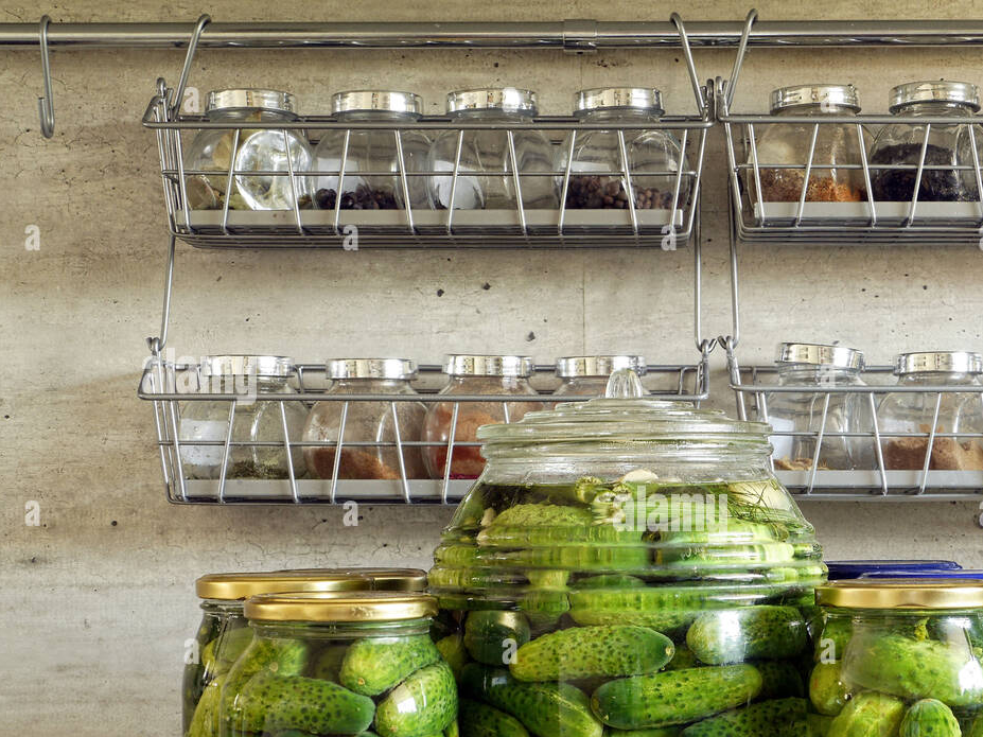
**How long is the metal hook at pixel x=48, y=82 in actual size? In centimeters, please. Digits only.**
6.9

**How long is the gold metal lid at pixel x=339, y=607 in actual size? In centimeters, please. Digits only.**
8.0

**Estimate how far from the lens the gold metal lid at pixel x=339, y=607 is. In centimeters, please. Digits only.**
90.5

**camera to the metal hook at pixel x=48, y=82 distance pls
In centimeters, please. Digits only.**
120.6

